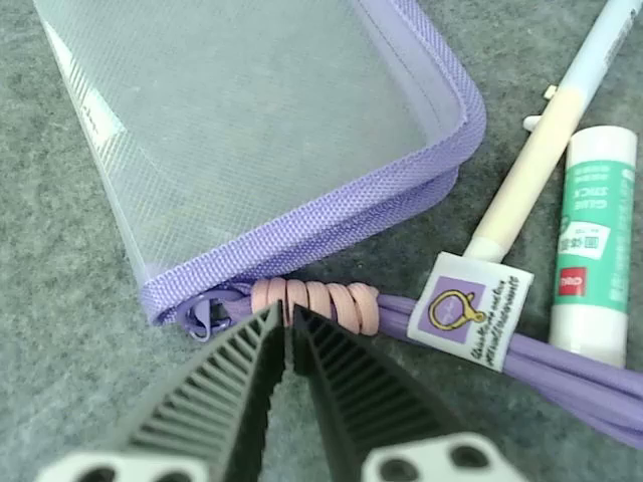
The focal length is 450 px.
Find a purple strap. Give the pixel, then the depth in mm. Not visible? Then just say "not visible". [573, 377], 125 mm
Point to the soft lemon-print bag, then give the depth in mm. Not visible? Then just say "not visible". not visible
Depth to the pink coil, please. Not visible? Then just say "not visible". 146 mm
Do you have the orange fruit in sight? no
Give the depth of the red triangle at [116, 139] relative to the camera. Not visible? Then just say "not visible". not visible
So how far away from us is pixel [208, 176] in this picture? 171 mm
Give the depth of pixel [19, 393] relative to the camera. 154 mm
